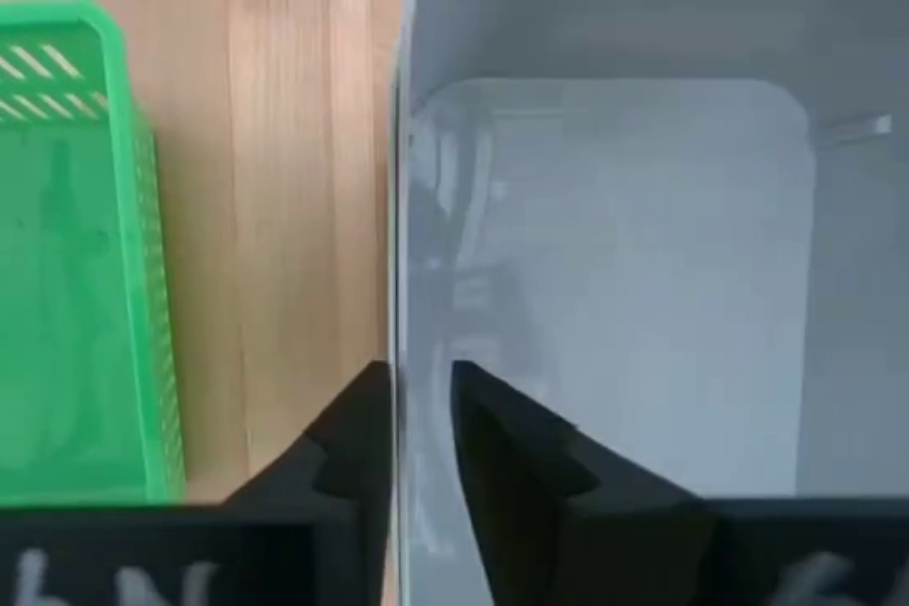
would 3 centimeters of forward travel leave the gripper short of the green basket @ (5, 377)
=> Yes
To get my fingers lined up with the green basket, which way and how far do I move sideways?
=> Best guess: 13 centimeters to the left.
